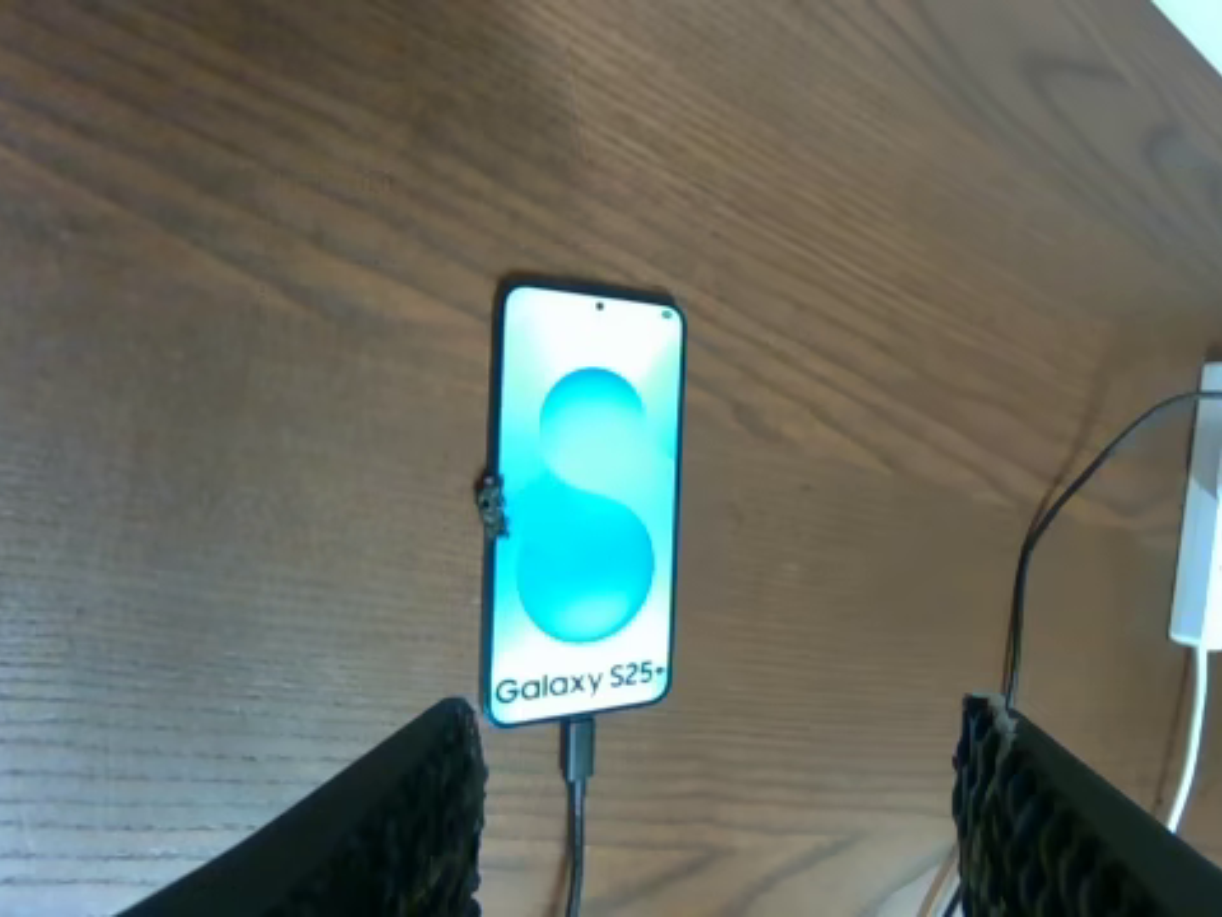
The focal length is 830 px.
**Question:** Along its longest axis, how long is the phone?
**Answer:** Roughly 0.159 m at its longest.

